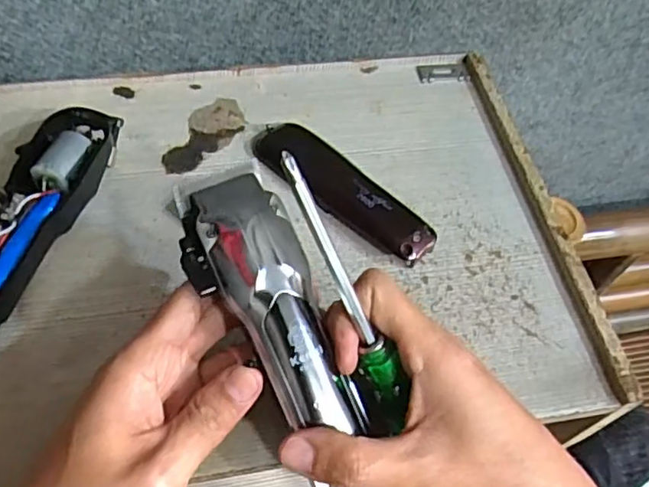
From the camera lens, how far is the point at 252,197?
29.7cm

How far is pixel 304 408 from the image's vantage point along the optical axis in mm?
285

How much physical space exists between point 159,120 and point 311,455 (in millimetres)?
281

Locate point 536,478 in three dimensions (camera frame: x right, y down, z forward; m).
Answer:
(0.095, 0.106, 0.275)

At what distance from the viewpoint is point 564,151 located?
72.5 cm

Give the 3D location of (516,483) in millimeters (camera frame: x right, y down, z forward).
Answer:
(85, 107, 273)

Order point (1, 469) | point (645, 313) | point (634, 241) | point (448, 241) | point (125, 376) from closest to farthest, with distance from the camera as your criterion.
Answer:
point (125, 376) → point (1, 469) → point (448, 241) → point (634, 241) → point (645, 313)

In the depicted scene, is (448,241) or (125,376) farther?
(448,241)

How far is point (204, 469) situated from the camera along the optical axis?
31.8cm

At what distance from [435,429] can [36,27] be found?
15.92 inches

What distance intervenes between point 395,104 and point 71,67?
262mm

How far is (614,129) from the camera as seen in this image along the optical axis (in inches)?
28.05

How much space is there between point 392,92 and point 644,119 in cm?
38.1

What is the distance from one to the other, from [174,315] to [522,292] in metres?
0.223

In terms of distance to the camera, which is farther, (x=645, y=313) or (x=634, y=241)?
(x=645, y=313)

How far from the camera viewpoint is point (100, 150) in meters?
0.392

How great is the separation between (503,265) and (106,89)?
317 mm

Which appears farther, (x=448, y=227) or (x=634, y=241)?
(x=634, y=241)

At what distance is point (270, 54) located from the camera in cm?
51.8

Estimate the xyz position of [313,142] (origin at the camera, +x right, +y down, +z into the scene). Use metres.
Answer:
(-0.008, -0.072, 0.432)

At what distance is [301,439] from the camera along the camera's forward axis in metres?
0.270

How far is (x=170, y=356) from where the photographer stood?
0.284m

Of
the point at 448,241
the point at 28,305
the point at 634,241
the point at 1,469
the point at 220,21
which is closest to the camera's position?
the point at 1,469
